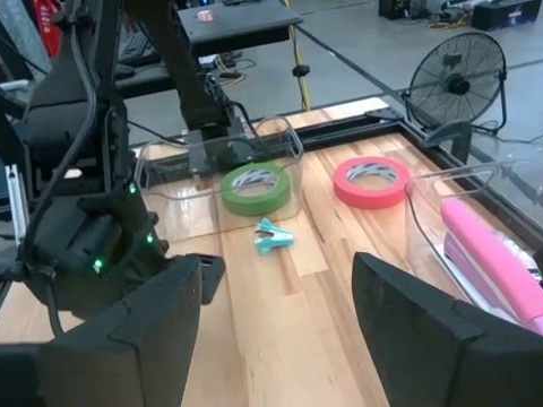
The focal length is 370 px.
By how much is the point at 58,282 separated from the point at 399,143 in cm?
64.4

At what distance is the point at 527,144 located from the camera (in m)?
2.223

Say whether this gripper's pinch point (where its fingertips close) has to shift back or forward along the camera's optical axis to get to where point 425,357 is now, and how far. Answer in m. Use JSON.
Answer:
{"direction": "back", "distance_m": 0.037}

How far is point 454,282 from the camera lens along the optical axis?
44.9cm

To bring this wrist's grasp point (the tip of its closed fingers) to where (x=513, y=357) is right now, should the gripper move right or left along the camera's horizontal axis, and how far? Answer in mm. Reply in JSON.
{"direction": "right", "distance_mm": 31}

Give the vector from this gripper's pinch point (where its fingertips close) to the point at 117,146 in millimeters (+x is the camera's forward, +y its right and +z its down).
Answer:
(174, -126, -65)

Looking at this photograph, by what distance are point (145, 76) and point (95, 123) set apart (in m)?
0.938

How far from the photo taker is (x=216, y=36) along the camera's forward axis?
3.611ft

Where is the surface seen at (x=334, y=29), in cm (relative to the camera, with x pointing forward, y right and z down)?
(486.9, 81.7, -227.9)

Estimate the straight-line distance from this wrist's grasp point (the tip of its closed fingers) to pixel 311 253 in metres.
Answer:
0.418

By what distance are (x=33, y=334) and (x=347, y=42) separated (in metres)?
4.579

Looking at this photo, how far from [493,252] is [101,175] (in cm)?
38.6

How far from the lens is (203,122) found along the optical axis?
2.171 feet

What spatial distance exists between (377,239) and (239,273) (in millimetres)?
201

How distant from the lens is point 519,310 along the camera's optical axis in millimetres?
361

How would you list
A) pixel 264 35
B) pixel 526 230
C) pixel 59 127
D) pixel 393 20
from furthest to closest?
pixel 393 20 > pixel 264 35 > pixel 526 230 > pixel 59 127

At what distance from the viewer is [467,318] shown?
0.068m

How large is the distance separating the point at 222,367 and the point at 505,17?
4.781 m

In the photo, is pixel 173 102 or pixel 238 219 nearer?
pixel 238 219

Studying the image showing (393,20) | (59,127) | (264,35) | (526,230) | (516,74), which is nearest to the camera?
(59,127)

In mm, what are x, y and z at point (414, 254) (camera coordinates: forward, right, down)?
(496, 188, 68)

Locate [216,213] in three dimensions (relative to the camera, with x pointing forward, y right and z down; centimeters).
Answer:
(56.1, -8.5, 1.5)

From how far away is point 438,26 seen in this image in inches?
173.61

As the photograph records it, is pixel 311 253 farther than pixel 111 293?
Yes

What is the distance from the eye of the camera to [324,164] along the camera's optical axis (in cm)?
69.9

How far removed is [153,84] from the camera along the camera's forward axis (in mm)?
1114

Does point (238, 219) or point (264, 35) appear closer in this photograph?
point (238, 219)
